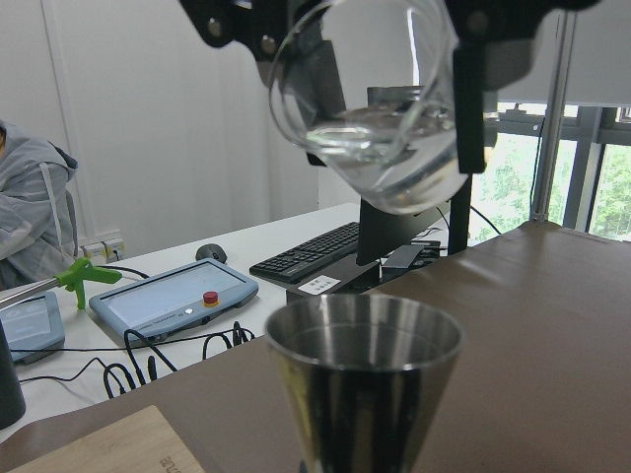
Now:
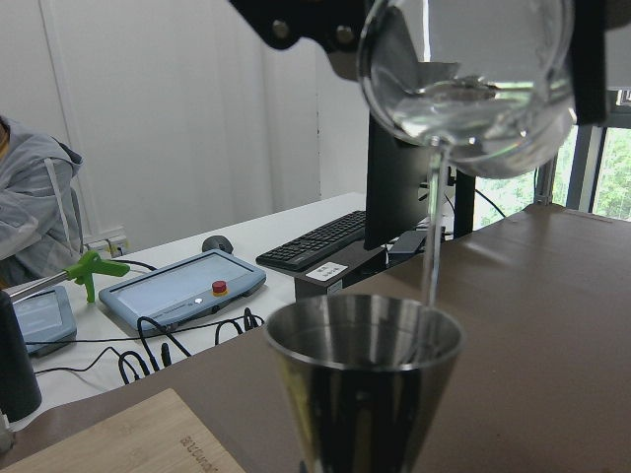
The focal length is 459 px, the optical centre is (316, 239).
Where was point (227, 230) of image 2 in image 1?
[222, 238]
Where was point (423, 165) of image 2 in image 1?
hidden
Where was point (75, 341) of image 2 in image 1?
[62, 349]
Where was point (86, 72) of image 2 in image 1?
[87, 75]
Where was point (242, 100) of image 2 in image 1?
[242, 106]
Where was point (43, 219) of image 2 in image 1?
[37, 223]
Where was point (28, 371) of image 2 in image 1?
[12, 379]
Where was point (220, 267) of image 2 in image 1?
[212, 277]
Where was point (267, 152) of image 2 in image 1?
[266, 159]
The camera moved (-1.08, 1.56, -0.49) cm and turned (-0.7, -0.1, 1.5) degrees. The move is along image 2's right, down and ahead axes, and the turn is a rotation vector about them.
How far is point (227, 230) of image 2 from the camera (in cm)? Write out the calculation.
Match in image 1: (222, 238)
Lens distortion: small
Without the rotation = (222, 238) rotated by (0.7, 0.1, -1.5) degrees = (223, 235)
Shift in y = 235 − 230 = 5 px, too small to triangulate
Depth ≈ 136.3 cm
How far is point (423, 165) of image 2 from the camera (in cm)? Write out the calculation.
Match in image 1: hidden, so can't triangulate
Depth ≈ 94.2 cm
